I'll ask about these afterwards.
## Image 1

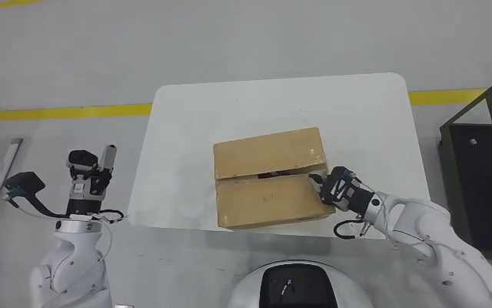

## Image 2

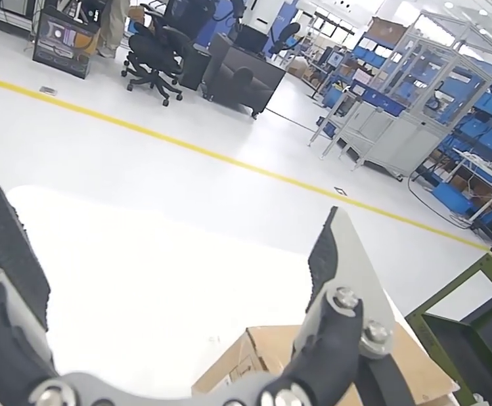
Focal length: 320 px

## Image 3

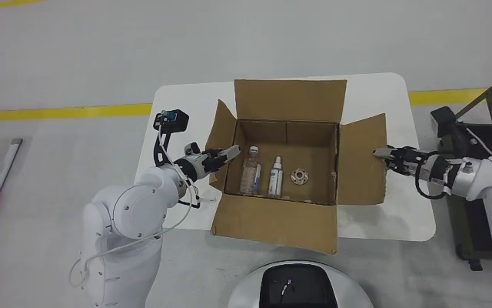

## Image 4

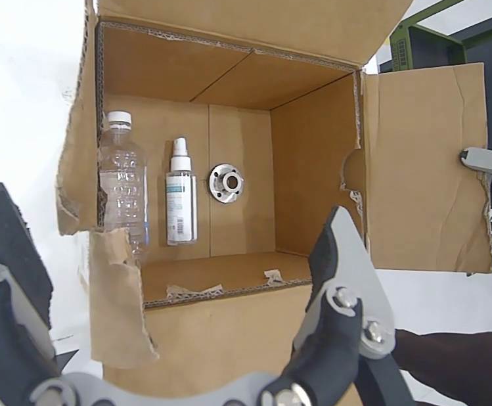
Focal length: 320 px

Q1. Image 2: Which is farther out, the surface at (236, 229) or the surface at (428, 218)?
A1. The surface at (428, 218) is the farther one.

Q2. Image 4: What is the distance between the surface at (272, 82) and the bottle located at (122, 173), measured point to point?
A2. It comes to 21.6 centimetres.

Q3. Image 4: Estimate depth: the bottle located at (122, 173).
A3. About 32.8 centimetres.

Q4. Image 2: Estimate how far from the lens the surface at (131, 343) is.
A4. Roughly 45.0 centimetres from the viewpoint.

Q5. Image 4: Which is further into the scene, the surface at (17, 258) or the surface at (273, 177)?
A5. It would be the surface at (273, 177).

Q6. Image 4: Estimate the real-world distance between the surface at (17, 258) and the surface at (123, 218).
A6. Around 25.5 centimetres, point to point.

